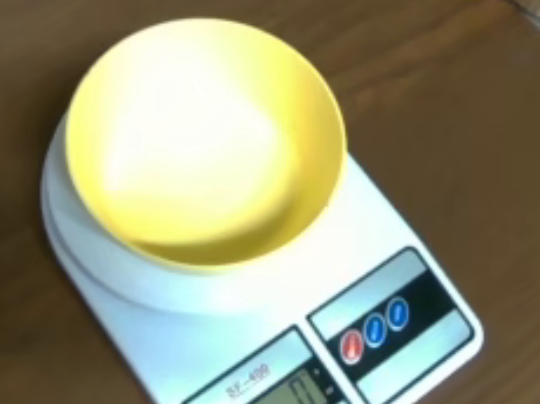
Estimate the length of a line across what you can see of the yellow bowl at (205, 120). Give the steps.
True size ≈ 11.7 cm
Opposite edges: (110, 48), (296, 234)
Size in the image = sqrt((296 - 110)^2 + (234 - 48)^2) = 263 px
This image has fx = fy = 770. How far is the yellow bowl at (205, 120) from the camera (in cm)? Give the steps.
Distance from the camera = focal length * true size / size in the image = 770 * 11.7 / 263 = 34.3 cm
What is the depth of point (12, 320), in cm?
37.0
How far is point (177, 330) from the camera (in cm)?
35.2
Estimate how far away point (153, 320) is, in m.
0.353
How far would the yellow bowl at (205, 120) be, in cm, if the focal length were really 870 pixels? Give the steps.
Distance from the camera = focal length * true size / size in the image = 870 * 11.7 / 263 = 38.7 cm
